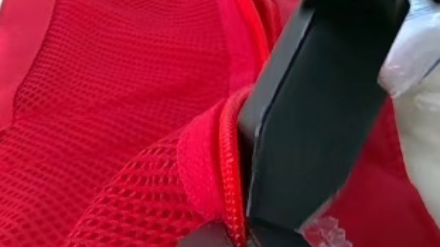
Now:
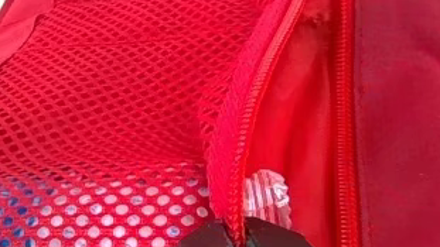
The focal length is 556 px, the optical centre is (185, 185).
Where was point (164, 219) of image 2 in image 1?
out of view
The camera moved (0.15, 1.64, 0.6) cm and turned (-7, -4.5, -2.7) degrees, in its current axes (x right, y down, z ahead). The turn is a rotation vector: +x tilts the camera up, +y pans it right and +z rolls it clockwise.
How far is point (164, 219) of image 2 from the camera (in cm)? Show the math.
Same point in image 1: out of view, so can't triangulate
Estimated depth ≈ 11.7 cm
